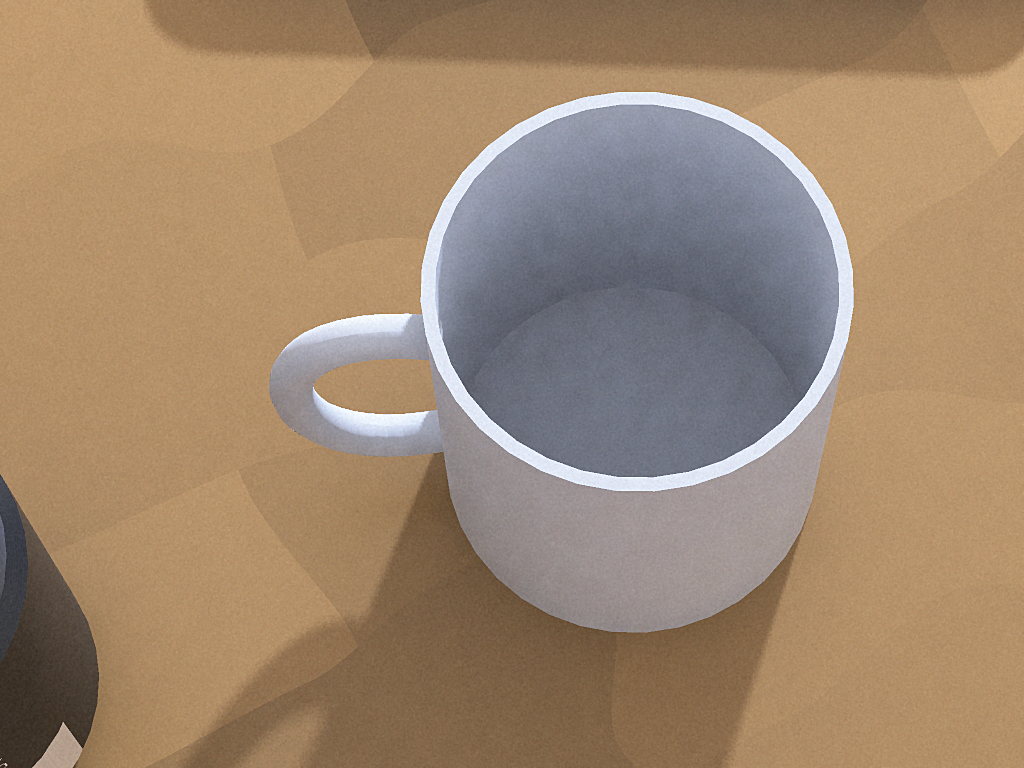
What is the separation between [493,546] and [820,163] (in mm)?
138

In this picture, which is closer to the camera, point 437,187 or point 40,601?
point 40,601

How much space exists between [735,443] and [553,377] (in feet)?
0.155

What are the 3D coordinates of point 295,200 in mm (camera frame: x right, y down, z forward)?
(-55, -46, 721)

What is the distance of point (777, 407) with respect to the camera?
69.3 cm

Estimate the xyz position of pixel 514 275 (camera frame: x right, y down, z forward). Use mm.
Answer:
(1, -26, 672)

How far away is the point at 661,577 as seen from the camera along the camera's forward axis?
2.092 feet

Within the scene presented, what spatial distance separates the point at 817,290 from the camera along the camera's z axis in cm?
62.9

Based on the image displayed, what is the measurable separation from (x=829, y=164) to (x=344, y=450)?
0.149m

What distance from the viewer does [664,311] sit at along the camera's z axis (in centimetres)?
70.3

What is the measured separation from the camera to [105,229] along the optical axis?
0.720 m

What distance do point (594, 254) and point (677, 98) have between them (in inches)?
3.19

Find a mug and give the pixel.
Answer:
(614, 358)

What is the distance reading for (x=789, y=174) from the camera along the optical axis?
606mm

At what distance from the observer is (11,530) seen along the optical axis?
0.589 metres

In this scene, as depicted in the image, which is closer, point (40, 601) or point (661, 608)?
point (40, 601)

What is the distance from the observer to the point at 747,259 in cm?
66.4
